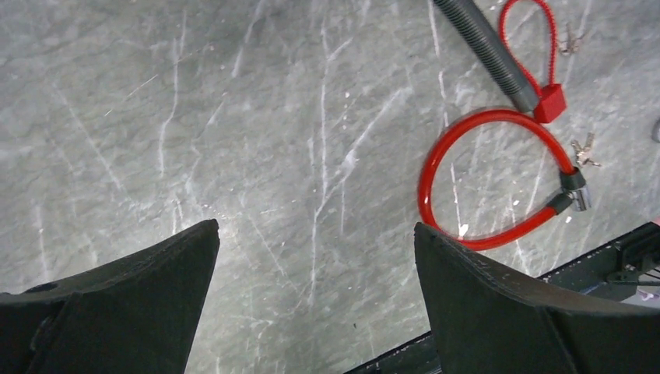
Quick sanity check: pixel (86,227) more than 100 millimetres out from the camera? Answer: Yes.
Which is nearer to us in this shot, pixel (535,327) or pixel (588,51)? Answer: Pixel (535,327) is the nearer one.
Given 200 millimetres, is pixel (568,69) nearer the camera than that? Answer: No.
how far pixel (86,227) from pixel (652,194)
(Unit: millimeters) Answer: approx 726 millimetres
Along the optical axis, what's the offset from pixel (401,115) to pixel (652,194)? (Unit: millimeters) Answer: Pixel (652,194) sits 164 millimetres further back.
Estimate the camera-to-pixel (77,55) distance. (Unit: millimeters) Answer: 243 millimetres from the camera.
